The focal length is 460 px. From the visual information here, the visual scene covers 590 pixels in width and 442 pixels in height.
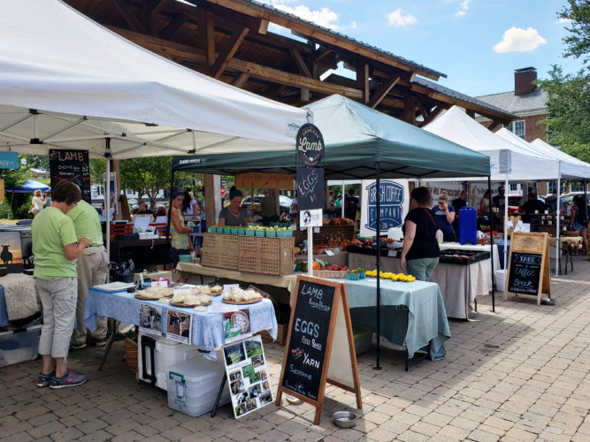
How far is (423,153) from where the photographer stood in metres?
5.15

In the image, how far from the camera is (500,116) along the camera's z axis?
16.1 m

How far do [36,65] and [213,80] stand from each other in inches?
66.3

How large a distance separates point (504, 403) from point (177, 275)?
4103 mm

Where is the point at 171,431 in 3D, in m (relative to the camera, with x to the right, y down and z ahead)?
(-0.88, 1.50, 3.32)

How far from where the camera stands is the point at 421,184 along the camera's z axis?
12193mm

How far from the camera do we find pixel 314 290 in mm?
3696

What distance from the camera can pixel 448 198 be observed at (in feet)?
47.2

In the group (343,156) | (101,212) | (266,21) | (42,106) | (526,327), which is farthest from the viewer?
(101,212)

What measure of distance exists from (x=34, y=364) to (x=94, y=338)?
0.65m

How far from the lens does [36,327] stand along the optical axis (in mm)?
4858

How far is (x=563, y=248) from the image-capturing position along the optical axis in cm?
1167

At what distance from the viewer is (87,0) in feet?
24.6

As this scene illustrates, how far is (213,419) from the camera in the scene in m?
3.52

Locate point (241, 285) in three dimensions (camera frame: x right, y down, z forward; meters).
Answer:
(-0.71, 0.86, 6.13)

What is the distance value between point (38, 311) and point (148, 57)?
2809 mm

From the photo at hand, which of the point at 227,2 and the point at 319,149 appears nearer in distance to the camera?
the point at 319,149

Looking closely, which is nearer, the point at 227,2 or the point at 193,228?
the point at 227,2

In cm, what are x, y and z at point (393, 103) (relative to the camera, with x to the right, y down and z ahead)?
(302, -361, 1424)

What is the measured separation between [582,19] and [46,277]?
20746 mm

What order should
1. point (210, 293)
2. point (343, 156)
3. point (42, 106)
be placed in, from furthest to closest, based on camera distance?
point (343, 156)
point (210, 293)
point (42, 106)

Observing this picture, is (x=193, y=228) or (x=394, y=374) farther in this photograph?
(x=193, y=228)

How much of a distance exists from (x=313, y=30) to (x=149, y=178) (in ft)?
56.1
